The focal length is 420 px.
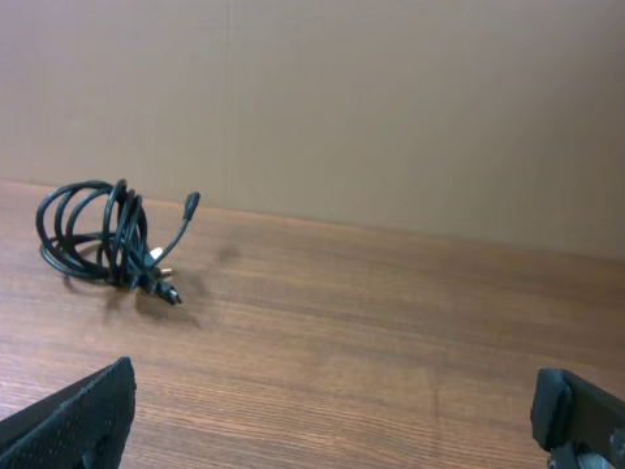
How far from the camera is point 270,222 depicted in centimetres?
61.9

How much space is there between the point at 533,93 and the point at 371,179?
239 mm

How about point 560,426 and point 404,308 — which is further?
point 404,308

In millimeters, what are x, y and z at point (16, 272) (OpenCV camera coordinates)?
(-308, 40, 458)

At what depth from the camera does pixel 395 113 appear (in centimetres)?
56.3

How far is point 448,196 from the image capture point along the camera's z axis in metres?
0.60

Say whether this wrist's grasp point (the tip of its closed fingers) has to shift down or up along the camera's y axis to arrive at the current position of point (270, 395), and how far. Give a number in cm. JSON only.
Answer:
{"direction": "down", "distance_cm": 9.0}

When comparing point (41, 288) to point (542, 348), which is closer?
point (542, 348)

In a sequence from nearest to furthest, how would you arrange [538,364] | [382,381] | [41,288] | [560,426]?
1. [560,426]
2. [382,381]
3. [538,364]
4. [41,288]

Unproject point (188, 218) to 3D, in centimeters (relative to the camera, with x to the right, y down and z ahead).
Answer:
(-14.3, -1.9, 49.9)

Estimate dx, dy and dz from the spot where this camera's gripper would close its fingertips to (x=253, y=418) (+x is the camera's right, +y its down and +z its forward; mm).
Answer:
(-49, 99, 214)

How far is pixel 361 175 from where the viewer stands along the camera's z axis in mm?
605

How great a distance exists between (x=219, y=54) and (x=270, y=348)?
1.307 feet

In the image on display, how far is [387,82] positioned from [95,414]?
0.54 meters

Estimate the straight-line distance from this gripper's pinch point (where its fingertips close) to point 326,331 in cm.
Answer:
31.5

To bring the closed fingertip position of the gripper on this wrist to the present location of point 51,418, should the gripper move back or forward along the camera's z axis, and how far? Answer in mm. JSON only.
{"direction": "back", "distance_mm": 24}

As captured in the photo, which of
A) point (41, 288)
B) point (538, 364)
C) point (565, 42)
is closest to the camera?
point (538, 364)

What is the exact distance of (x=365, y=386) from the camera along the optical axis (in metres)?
0.34

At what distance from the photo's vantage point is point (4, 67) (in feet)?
2.03

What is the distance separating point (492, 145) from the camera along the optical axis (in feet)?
1.83

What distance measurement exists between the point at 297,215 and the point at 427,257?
0.21m

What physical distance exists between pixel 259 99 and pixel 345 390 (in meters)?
0.41

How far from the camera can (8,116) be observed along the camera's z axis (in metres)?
0.65

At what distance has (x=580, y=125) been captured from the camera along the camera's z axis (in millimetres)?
531

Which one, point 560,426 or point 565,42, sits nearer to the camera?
point 560,426

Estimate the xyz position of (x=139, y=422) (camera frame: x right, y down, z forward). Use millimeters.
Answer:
(-119, 131, 301)

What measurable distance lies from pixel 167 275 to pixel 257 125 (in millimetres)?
247
